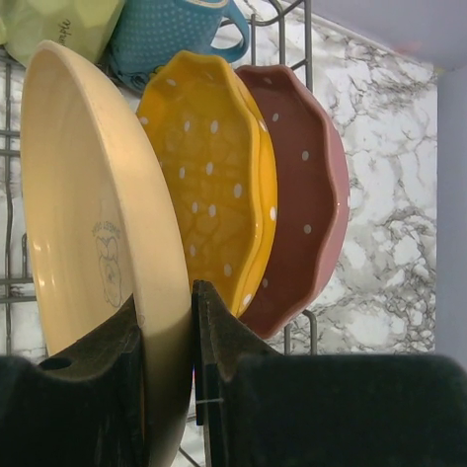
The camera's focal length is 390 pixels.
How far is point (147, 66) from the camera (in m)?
0.308
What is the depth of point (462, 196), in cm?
57.4
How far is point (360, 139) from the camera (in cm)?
50.0
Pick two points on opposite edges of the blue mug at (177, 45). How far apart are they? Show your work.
Real size ≈ 12.1 cm
Edges: (109, 45), (248, 45)
Size in the image = 248 - 109 = 139 px
